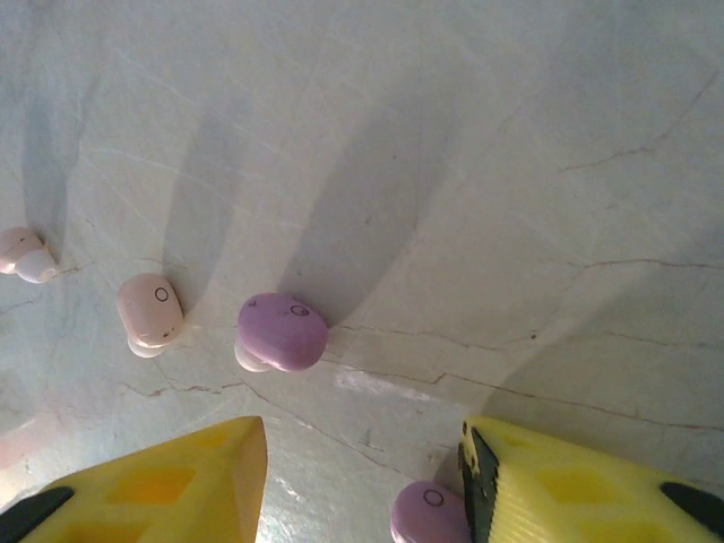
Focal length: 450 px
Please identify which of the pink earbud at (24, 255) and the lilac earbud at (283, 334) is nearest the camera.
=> lilac earbud
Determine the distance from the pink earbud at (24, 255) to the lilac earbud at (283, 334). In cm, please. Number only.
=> 12.4
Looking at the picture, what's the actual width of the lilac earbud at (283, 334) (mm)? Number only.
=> 20
